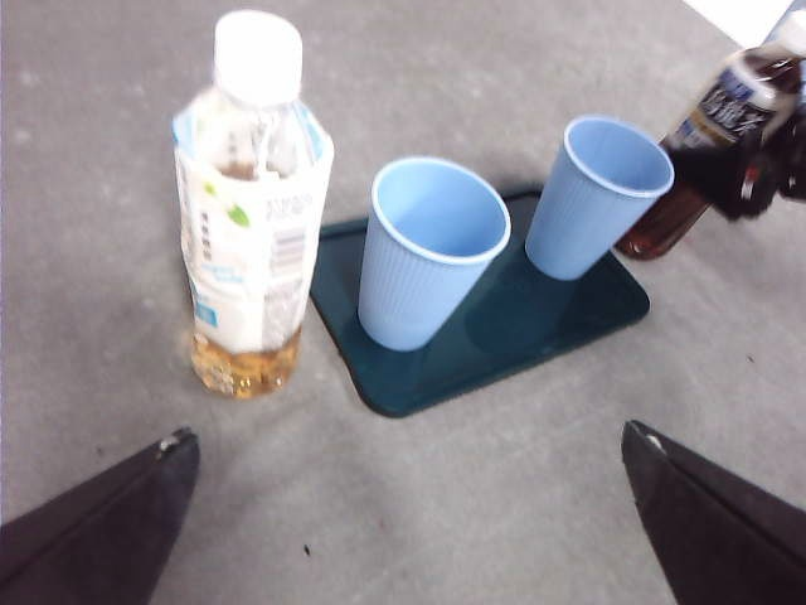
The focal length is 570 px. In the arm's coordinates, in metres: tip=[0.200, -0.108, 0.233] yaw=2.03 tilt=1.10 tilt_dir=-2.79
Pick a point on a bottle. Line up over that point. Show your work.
Bottle: pixel (253, 150)
Spot straight below the gripper: below the picture
Gap right in the picture ≈ -0.058 m
Gap up in the picture ≈ 0.131 m
Picture right, in the arm's axes = (cos(yaw), sin(yaw)) = (cos(2.03), sin(2.03)) = (-0.443, 0.896)
Picture up, in the arm's axes = (-sin(yaw), cos(yaw)) = (-0.896, -0.443)
Move = gap right × picture right + gap up × picture up = -0.058 × (-0.443, 0.896) + 0.131 × (-0.896, -0.443) = (-0.092, -0.110) m
New position = tip + move = (0.200, -0.108) + (-0.092, -0.110) = (0.108, -0.218) m
Distance to move = √((-0.092)² + (-0.110)²) = 0.143 m
Already lined up (within 0.02 m)? 0.143 ≥ 0.02, so no
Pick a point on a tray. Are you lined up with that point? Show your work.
Tray: pixel (522, 318)
Spot straight below the gripper: below the picture
Gap right in the picture ≈ 0.127 m
Gap up in the picture ≈ 0.225 m
Picture right, in the arm's axes = (cos(yaw), sin(yaw)) = (cos(2.03), sin(2.03)) = (-0.443, 0.896)
Picture up, in the arm's axes = (-sin(yaw), cos(yaw)) = (-0.896, -0.443)
Move = gap right × picture right + gap up × picture up = 0.127 × (-0.443, 0.896) + 0.225 × (-0.896, -0.443) = (-0.258, 0.014) m
New position = tip + move = (0.200, -0.108) + (-0.258, 0.014) = (-0.058, -0.094) m
Distance to move = √((-0.258)² + 0.014²) = 0.258 m
Lined up (within 0.02 m)? 0.258 ≥ 0.02, so no
